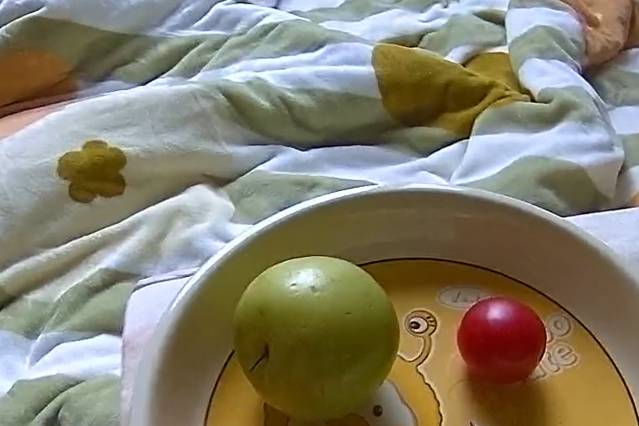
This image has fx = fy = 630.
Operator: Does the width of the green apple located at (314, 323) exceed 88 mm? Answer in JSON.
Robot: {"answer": false}
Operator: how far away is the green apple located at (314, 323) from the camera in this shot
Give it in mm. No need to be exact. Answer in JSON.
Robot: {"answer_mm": 187}
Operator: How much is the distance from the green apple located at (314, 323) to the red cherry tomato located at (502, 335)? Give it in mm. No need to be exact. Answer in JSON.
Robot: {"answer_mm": 68}
